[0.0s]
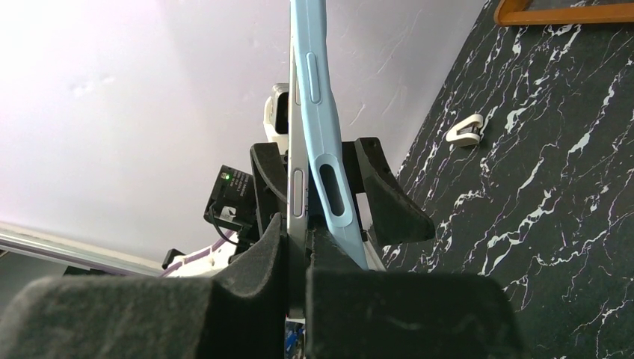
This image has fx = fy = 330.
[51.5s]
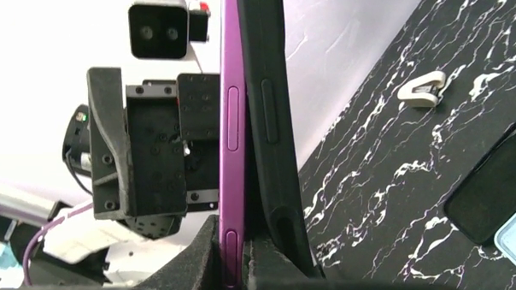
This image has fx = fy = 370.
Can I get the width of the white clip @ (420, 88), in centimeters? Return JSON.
{"result_cm": 5.9}
